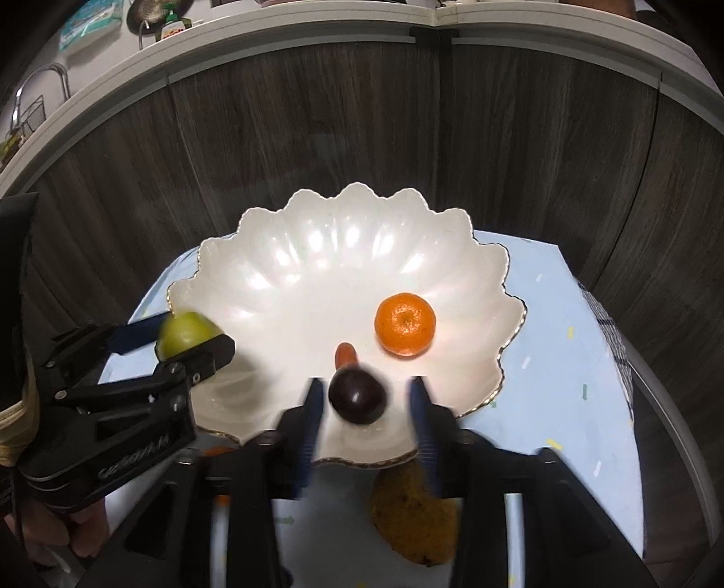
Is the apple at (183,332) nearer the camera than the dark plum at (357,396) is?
No
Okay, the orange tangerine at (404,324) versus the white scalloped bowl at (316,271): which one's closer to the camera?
The orange tangerine
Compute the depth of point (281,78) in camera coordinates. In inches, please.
11 in
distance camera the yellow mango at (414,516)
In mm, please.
120 mm
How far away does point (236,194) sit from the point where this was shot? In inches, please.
15 in
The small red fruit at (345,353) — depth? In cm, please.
21 cm
